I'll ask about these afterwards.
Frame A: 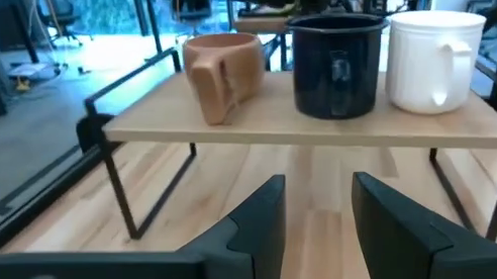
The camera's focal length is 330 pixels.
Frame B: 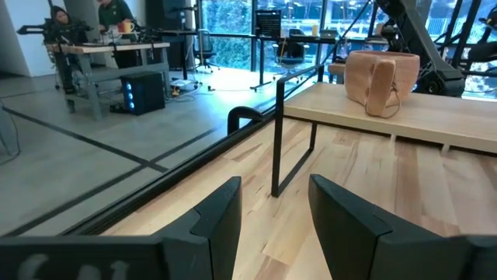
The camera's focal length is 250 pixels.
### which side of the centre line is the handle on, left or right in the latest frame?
Right

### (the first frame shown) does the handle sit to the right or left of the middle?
Right

